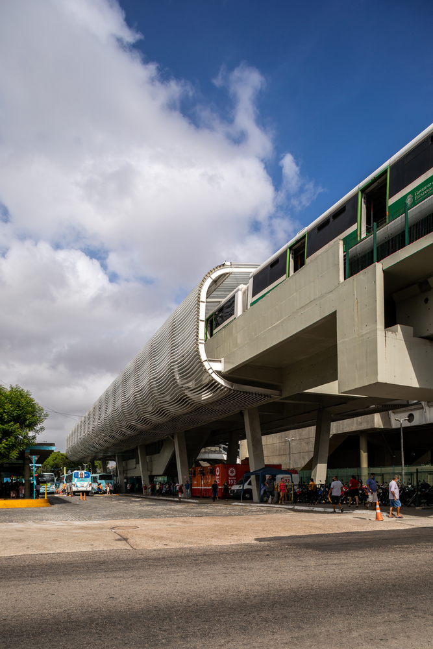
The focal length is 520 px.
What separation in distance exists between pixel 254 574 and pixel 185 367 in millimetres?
26306

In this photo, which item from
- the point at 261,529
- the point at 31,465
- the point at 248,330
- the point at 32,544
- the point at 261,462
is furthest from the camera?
the point at 31,465

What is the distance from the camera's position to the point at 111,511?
23.7 meters

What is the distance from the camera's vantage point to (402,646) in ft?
15.1

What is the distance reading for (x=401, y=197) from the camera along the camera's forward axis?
18.0 metres

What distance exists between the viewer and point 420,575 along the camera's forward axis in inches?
295

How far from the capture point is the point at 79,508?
89.9 ft

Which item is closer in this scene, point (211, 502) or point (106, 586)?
point (106, 586)

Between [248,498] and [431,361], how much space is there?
21.4m

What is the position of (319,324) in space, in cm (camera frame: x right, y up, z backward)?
(449, 1, -2244)

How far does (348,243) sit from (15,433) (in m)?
29.9

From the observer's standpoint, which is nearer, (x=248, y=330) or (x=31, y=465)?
(x=248, y=330)

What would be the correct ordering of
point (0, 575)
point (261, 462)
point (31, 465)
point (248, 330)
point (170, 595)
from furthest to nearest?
point (31, 465), point (261, 462), point (248, 330), point (0, 575), point (170, 595)

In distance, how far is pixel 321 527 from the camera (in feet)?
49.6

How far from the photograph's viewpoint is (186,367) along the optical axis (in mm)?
33781

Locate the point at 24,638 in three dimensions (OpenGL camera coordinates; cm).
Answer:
(-180, -295, -484)

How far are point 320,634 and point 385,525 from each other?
12.2 metres

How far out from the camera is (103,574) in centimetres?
802

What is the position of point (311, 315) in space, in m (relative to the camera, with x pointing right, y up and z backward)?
(4.16, 0.38, -22.64)

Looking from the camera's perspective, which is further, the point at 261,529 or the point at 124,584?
the point at 261,529

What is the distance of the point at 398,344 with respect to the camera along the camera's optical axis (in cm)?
1838

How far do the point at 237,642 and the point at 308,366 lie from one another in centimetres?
2467

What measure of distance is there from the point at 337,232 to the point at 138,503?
22.1 metres
